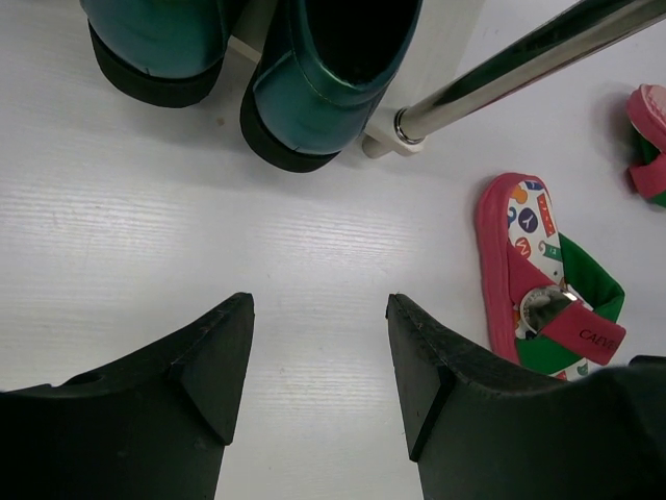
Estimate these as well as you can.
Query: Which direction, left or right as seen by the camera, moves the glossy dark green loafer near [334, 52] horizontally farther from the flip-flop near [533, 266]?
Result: Left.
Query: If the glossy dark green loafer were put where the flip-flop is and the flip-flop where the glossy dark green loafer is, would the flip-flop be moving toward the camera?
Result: Yes.
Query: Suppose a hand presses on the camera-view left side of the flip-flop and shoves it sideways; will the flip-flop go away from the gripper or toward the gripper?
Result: Away from the gripper.
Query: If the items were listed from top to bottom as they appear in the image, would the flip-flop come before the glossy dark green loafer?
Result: No.
